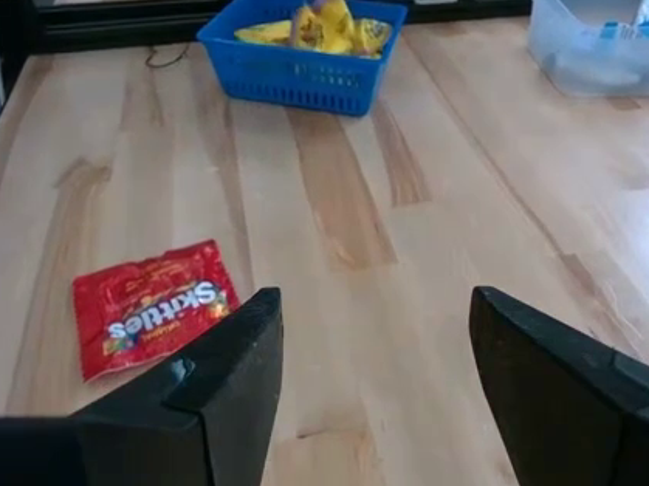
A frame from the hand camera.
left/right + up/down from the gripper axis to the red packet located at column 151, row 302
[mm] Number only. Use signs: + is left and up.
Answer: 115, -77
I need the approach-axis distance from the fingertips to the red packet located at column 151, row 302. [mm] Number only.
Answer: 145
